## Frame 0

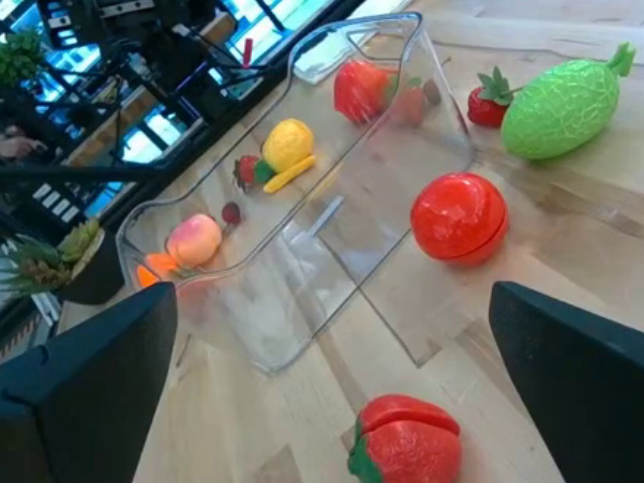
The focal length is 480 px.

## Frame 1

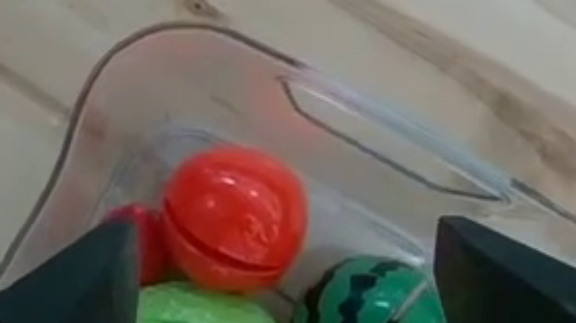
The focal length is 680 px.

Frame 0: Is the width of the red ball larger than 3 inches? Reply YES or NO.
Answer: NO
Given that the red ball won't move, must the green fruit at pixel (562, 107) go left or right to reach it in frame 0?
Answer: Left
